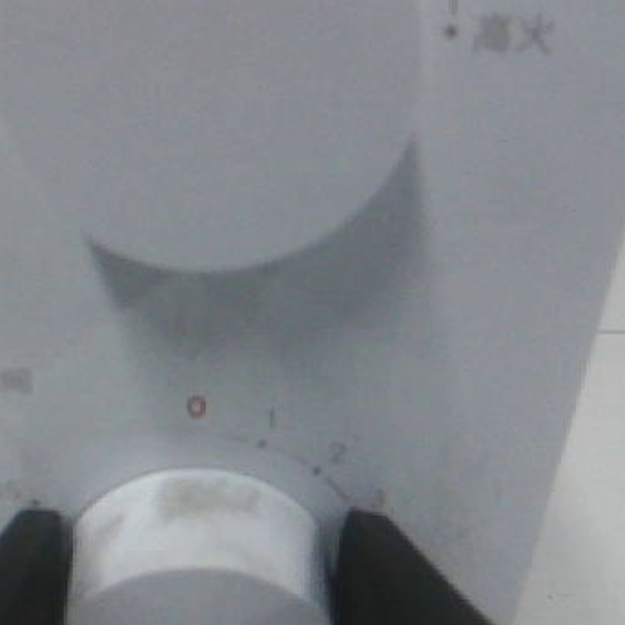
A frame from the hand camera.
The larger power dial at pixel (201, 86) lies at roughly 0.075 m from the camera.
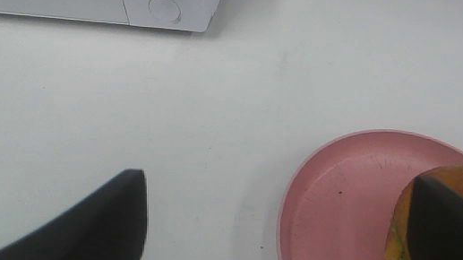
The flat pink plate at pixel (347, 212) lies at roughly 0.383 m from the camera.
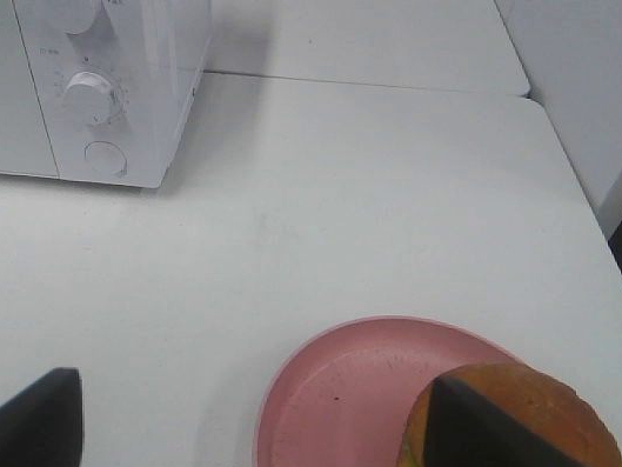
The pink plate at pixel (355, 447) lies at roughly 0.373 m from the camera.
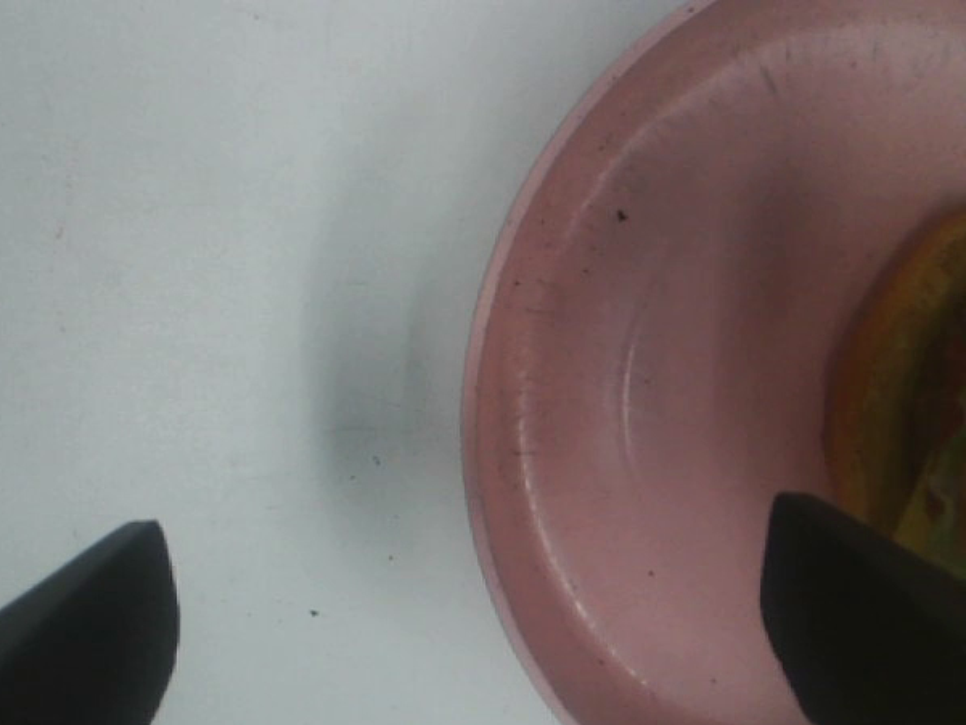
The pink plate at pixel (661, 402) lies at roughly 0.190 m from the camera.
